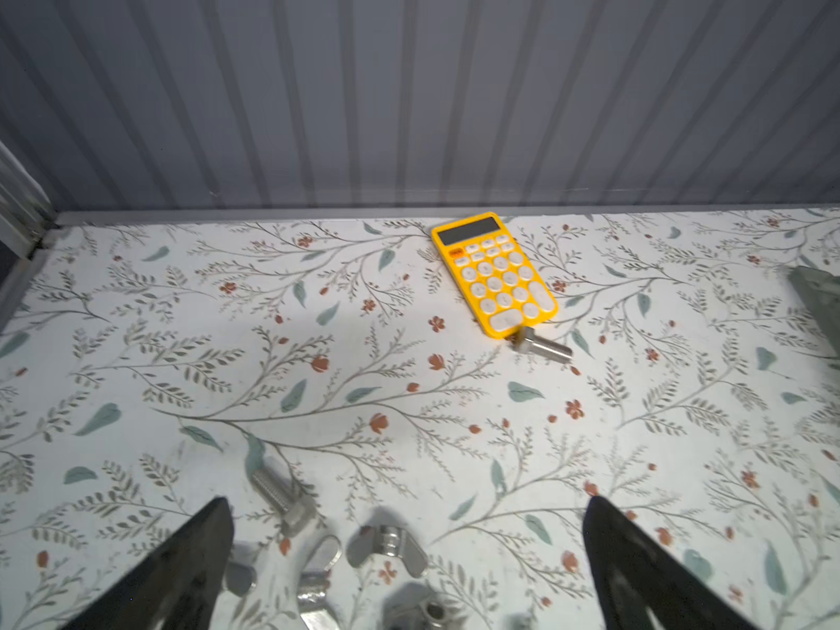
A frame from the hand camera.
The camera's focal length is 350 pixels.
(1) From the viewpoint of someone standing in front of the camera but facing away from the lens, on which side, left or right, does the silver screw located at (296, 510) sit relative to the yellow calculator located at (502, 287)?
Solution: Left.
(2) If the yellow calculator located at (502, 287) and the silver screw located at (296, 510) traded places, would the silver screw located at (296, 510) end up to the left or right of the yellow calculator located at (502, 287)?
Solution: Right.
